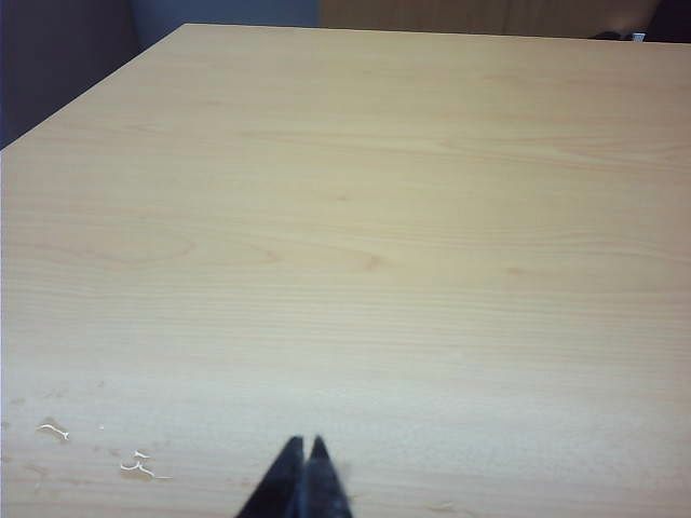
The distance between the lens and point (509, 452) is 0.220 metres.
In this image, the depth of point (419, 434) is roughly 0.226 metres.
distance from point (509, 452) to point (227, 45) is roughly 0.669 metres
